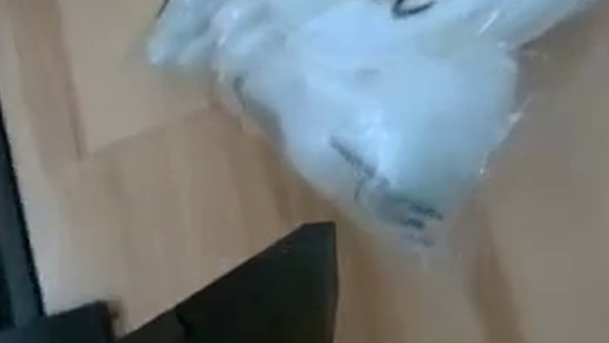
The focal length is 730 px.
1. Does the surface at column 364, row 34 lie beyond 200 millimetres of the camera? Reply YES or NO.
NO
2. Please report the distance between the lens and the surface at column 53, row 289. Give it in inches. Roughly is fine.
7 inches
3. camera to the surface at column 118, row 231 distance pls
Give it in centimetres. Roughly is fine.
18 centimetres
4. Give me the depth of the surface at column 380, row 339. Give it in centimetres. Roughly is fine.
15 centimetres
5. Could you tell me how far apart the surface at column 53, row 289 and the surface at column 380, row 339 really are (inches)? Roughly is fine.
3 inches
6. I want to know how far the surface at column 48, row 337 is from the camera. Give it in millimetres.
175 millimetres
